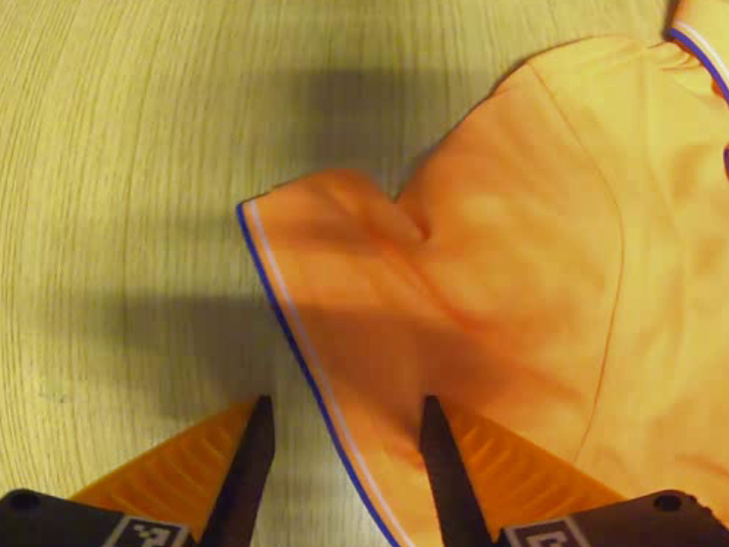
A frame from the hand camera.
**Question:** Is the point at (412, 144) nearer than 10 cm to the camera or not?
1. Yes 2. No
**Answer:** 2.

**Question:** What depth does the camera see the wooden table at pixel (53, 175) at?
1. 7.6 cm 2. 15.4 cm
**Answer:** 2.

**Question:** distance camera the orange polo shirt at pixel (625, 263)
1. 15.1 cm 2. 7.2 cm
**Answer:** 1.

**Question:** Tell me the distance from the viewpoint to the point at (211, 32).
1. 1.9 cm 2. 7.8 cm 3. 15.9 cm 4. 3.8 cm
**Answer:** 3.

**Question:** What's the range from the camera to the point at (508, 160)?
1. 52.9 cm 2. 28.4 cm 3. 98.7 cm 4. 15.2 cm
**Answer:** 4.

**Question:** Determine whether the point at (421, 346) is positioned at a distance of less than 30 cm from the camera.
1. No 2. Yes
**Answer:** 2.

